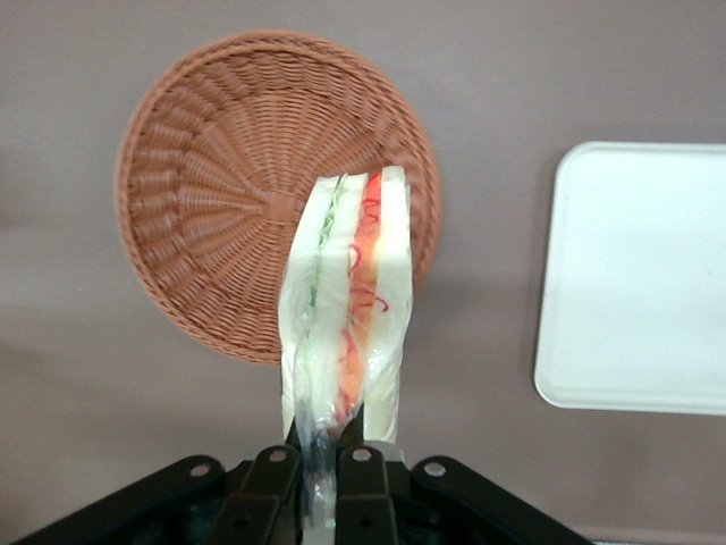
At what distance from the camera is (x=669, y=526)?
0.490m

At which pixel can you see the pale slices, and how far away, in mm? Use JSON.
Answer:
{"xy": [346, 308], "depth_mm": 158}

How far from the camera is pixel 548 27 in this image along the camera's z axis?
0.397m

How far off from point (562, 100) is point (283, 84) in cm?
25.9

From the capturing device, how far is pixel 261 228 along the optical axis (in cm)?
43.1

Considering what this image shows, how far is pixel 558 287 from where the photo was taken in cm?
44.2

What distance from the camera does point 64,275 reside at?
47.0 cm

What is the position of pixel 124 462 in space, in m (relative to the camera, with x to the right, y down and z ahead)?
(-0.284, 0.216, 0.512)

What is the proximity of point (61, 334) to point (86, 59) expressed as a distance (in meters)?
0.288

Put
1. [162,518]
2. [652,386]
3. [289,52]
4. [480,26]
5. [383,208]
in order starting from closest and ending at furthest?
[162,518] → [383,208] → [289,52] → [480,26] → [652,386]

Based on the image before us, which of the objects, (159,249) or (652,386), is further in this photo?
(652,386)

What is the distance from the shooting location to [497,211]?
43.2 centimetres

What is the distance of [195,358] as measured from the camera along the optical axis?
48.1 cm

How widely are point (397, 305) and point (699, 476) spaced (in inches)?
20.20

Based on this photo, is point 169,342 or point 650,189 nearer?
point 650,189

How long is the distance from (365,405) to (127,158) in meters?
0.355

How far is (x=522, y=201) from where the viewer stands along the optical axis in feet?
1.407

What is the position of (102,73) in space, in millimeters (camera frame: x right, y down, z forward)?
(-257, -200, 427)
